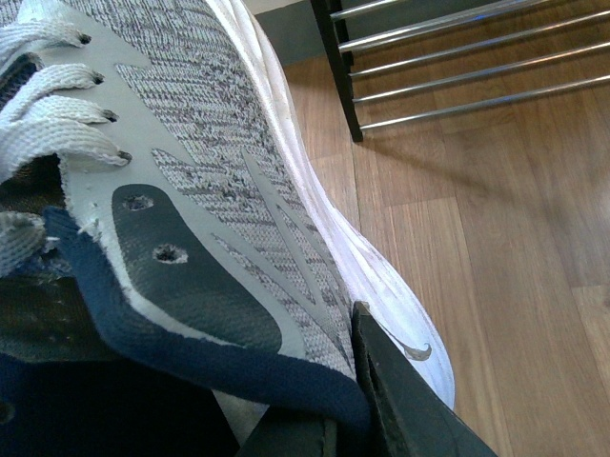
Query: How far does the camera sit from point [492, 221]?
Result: 53 centimetres
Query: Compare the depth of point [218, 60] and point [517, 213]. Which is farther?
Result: point [517, 213]
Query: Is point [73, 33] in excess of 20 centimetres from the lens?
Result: no
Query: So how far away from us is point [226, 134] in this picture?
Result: 10 centimetres
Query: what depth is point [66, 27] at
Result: 10 centimetres
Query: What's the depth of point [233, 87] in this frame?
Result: 11 centimetres
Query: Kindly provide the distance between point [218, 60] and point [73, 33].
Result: 4 centimetres
